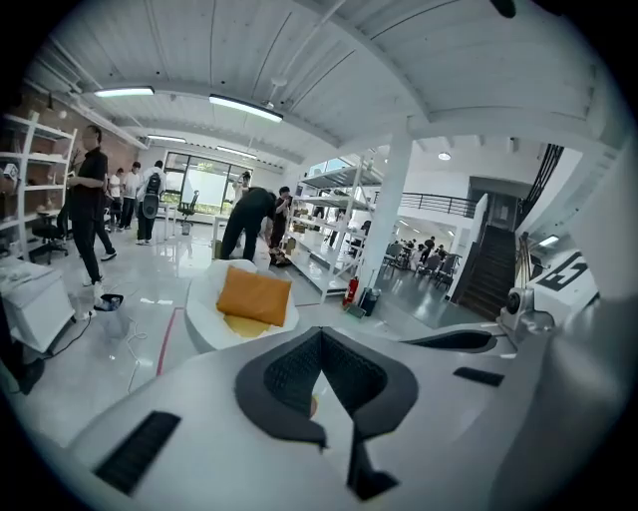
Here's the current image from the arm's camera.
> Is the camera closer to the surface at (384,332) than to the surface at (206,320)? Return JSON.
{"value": false}
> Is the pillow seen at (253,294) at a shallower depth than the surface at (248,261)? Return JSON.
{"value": true}
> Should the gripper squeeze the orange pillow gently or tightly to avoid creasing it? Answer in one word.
Gently
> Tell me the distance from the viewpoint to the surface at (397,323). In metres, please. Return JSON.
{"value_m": 1.75}
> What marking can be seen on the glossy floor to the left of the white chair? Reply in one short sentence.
There is a red line on the floor.
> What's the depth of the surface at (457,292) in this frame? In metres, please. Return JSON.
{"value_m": 2.34}
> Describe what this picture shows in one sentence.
A wide fisheye view from a robot's gripper shows a bright, open workspace with people standing about, white shelves, a staircase and a white chair holding an orange cushion.
